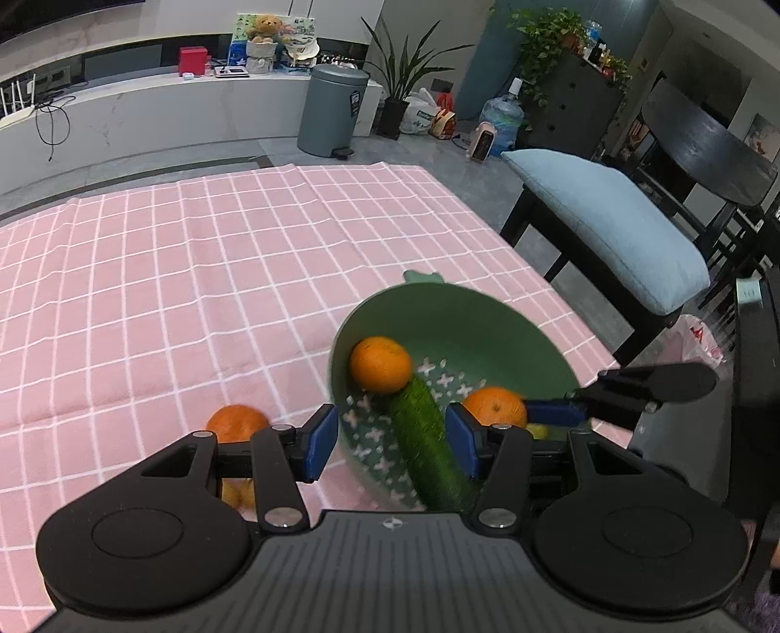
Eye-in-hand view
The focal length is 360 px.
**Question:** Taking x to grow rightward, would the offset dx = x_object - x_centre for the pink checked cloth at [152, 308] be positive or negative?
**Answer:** negative

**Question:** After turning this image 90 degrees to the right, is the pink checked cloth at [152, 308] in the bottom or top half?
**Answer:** top

